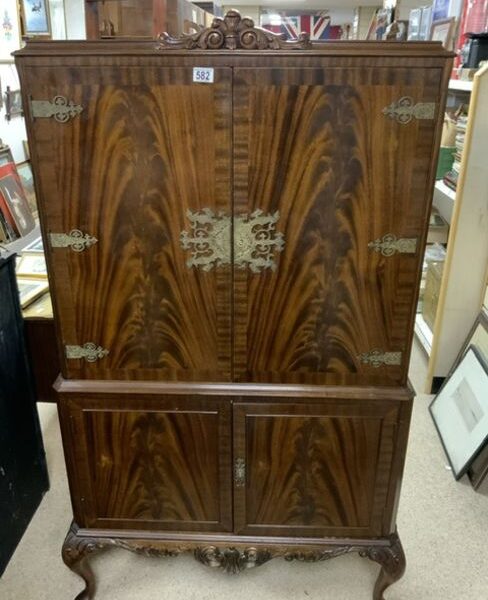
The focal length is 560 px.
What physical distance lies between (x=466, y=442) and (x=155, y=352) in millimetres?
1296

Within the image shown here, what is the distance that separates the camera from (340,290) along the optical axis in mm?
1193

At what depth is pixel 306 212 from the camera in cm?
113

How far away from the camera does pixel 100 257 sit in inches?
46.5

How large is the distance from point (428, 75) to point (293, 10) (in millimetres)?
6836

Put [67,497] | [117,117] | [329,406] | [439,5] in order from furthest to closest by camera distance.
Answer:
1. [439,5]
2. [67,497]
3. [329,406]
4. [117,117]

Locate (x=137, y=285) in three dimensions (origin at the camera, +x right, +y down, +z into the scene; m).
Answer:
(-0.23, -0.03, 1.20)

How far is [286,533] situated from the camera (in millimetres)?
1436

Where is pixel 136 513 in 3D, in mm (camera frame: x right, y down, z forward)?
(-274, 544, 1439)

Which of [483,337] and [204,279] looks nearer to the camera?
[204,279]

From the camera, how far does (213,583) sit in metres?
1.60

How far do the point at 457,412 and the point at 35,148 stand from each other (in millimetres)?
1751

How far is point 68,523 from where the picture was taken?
1.80m

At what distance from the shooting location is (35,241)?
2.46 meters

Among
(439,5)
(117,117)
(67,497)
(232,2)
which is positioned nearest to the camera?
(117,117)

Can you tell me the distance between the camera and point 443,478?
6.61 ft

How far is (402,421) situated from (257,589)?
0.68 meters

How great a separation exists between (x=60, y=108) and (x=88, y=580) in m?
1.19

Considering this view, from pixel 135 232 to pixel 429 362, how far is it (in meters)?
1.70

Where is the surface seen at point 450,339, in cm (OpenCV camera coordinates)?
(87, 17, 238)

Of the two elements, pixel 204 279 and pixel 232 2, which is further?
pixel 232 2

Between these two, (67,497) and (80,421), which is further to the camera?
(67,497)

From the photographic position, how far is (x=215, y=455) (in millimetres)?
1374
